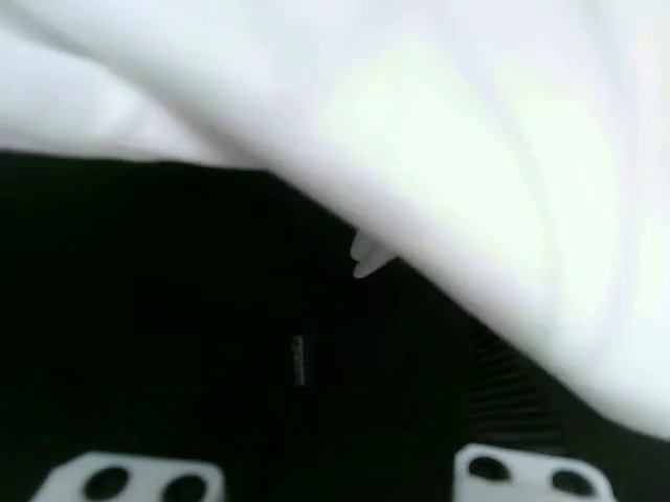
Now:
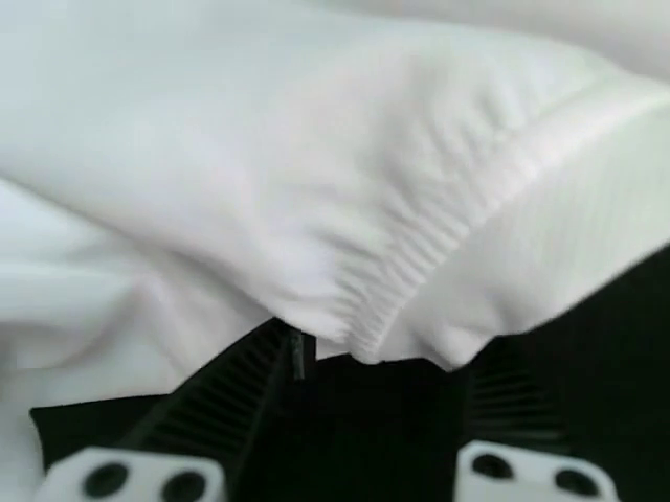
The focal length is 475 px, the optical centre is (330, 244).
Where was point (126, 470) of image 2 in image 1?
on the gripper
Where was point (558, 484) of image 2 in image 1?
on the gripper
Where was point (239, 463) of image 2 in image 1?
on the gripper
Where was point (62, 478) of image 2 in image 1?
on the gripper
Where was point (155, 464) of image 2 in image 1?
on the gripper
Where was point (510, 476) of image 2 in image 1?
on the gripper
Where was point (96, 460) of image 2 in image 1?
on the gripper
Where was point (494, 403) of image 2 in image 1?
on the gripper
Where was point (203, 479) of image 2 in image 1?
on the gripper
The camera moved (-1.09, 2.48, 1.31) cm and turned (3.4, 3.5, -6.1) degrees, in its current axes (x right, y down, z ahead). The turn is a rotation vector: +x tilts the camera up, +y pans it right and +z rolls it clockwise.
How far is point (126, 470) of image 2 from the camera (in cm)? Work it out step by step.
In image 1: it moves with the camera, so can't triangulate
Depth: about 7.4 cm
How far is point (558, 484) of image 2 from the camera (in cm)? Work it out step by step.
In image 1: it moves with the camera, so can't triangulate
Depth: about 7.4 cm
